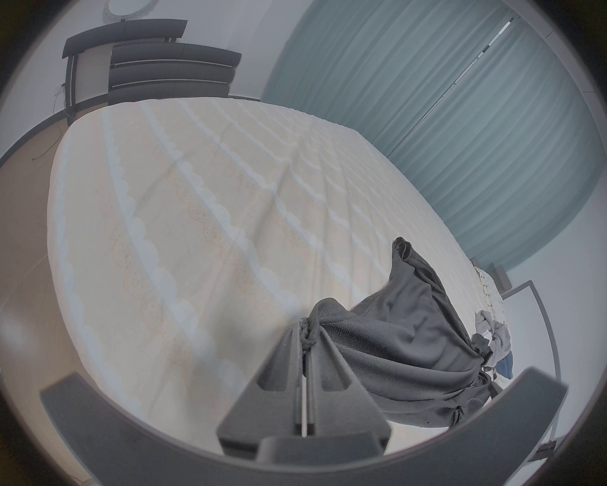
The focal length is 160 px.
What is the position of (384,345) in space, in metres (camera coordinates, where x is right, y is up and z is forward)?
(0.088, -0.110, 0.147)

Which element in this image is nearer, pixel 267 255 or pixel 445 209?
pixel 267 255

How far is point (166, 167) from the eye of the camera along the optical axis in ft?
0.460

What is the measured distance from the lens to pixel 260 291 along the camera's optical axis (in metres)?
0.133

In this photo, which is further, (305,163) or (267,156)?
(305,163)

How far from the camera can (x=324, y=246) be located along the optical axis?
20.0 centimetres

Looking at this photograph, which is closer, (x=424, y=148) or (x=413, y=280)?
(x=413, y=280)

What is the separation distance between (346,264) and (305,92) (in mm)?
1931

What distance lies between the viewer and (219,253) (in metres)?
0.131

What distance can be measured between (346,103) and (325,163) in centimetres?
143.9

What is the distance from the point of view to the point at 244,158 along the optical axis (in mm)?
216

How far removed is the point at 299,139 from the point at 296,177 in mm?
169

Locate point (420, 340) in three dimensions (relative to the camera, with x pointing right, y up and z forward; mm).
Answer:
(171, -142, 183)

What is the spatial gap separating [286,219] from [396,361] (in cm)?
21.5

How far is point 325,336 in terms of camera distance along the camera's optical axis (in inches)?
2.93

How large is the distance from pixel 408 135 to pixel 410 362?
5.176 ft

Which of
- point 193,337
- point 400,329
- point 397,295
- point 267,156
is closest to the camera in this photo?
point 193,337

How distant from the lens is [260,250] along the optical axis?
0.502 feet

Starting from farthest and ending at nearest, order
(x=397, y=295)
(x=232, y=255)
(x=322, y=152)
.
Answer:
(x=322, y=152) > (x=397, y=295) > (x=232, y=255)

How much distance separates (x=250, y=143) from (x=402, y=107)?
1502 mm

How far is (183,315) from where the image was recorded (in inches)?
3.67

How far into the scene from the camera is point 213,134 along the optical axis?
21.0 cm

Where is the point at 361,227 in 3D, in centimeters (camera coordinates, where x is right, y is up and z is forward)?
(9.9, 2.6, 26.8)
